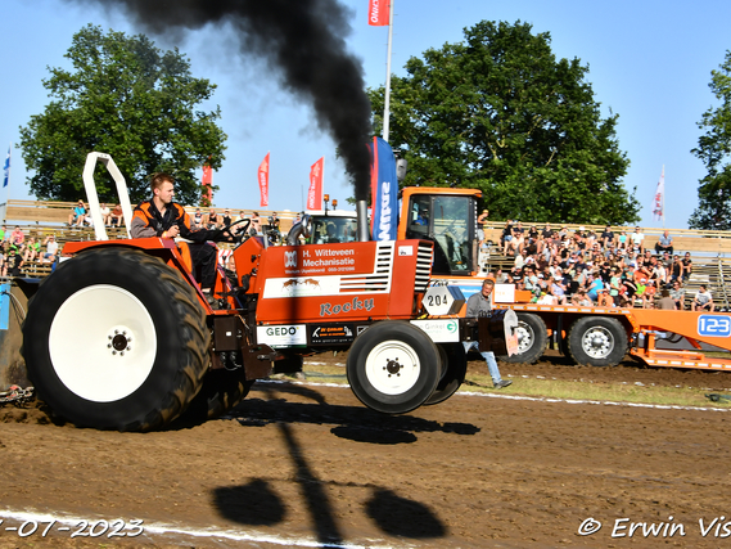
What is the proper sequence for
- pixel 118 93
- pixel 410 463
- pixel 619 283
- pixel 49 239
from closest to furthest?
pixel 410 463
pixel 619 283
pixel 49 239
pixel 118 93

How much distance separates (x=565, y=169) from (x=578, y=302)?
19231 millimetres

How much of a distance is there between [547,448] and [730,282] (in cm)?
1829

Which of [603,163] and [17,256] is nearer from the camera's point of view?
[17,256]

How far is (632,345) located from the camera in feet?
47.1

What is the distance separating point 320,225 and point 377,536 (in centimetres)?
719

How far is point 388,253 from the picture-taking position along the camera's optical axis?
6363 millimetres

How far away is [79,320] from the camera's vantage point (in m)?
6.09

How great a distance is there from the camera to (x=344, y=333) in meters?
6.36

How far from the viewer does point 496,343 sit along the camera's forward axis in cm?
650

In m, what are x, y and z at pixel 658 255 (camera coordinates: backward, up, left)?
(-22.31, 0.55, -8.43)

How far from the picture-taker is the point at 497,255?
22075mm

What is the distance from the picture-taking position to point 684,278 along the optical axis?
21946 mm

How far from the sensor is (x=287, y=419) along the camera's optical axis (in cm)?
757

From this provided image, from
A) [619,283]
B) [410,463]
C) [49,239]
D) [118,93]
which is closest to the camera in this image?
[410,463]

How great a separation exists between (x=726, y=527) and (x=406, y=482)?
1.96 meters

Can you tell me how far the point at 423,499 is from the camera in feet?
15.7

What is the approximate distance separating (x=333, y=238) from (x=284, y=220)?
51.3ft

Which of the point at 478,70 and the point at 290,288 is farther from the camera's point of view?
the point at 478,70

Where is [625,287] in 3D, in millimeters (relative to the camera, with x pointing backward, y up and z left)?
(-19198, -318, -6424)

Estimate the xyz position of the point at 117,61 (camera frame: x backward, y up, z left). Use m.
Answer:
(-34.10, 9.37, 10.90)

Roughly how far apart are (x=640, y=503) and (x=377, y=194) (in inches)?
169
